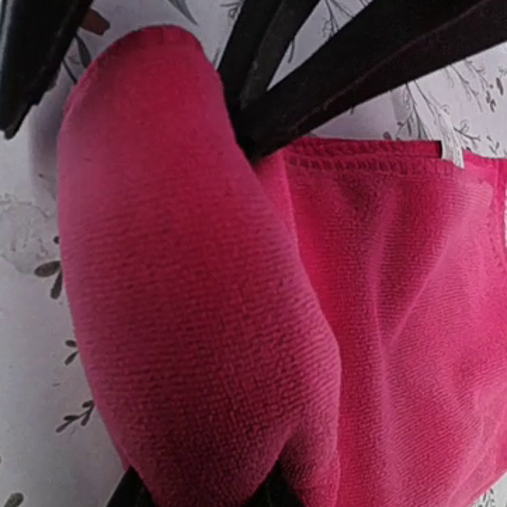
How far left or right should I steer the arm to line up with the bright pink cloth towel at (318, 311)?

Just about 0.8 in right.

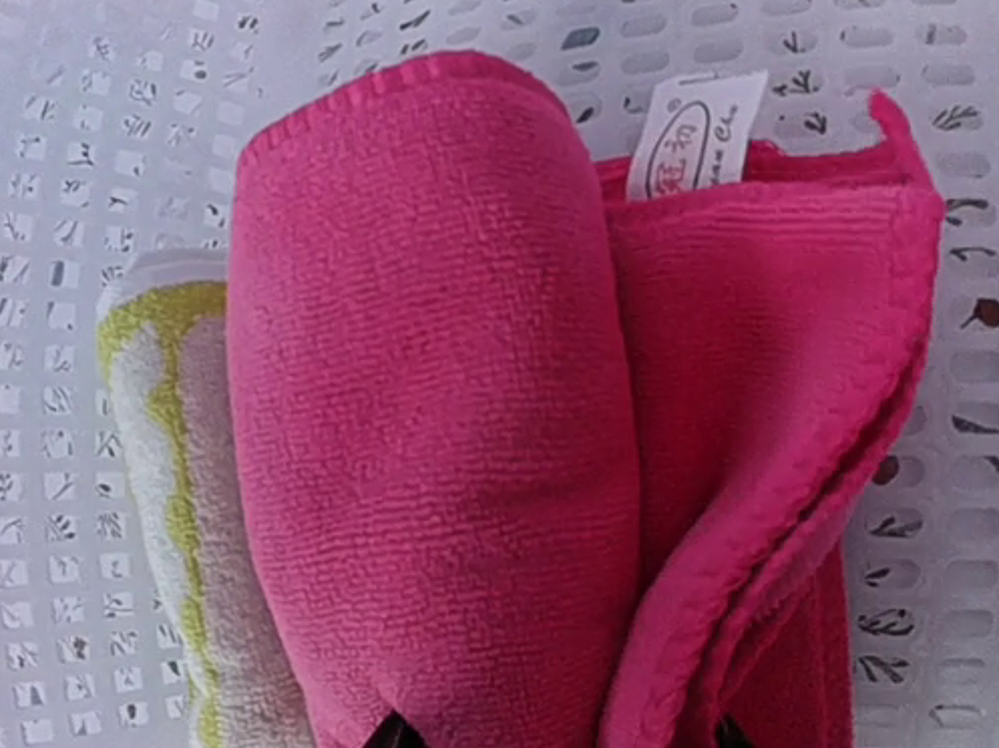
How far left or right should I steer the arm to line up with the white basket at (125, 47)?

Just about 4.5 in left.

